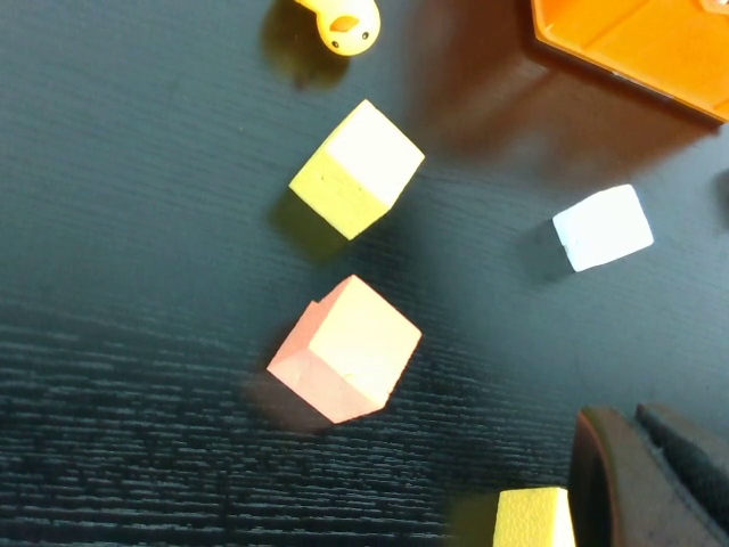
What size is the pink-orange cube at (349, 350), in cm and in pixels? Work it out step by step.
True span ~ 5.2 cm
Edges: (308, 403), (388, 303)
Span in the image = sqrt((388 - 308)**2 + (403 - 303)**2) = 128 px
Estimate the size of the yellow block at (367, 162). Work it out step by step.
True span ~ 5.0 cm
Edges: (321, 215), (398, 129)
Span in the image = sqrt((398 - 321)**2 + (215 - 129)**2) = 115 px
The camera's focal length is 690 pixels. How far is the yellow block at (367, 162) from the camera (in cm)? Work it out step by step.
Distance from the camera = focal length * true span / span in the image = 690 * 5.0 / 115 = 30.0 cm
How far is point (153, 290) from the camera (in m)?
0.261
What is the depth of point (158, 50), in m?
0.297
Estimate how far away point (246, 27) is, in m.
0.325
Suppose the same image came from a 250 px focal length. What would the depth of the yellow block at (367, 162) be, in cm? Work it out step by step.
Distance from the camera = focal length * true span / span in the image = 250 * 5.0 / 115 = 10.9 cm
